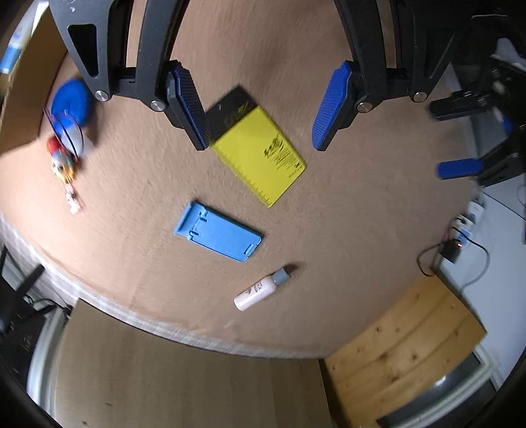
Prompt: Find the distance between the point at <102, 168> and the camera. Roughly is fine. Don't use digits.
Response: Fourteen centimetres.

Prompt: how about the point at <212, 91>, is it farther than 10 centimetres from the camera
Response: Yes.

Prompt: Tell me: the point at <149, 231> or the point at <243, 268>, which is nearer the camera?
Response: The point at <149, 231>.

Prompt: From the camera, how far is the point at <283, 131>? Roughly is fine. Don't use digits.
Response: Sixteen centimetres.

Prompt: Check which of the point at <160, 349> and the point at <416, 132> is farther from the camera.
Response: The point at <160, 349>.

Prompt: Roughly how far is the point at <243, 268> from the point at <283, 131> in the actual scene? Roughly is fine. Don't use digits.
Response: Fifteen centimetres.

